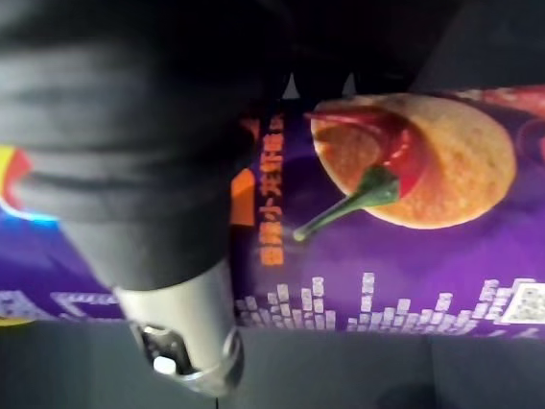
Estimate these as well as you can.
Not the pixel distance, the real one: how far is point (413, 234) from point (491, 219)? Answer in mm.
18 mm
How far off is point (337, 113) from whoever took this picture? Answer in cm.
8 cm
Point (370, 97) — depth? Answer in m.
0.08 m
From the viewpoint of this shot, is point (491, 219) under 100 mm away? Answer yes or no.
Yes
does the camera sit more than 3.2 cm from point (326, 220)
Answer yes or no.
Yes
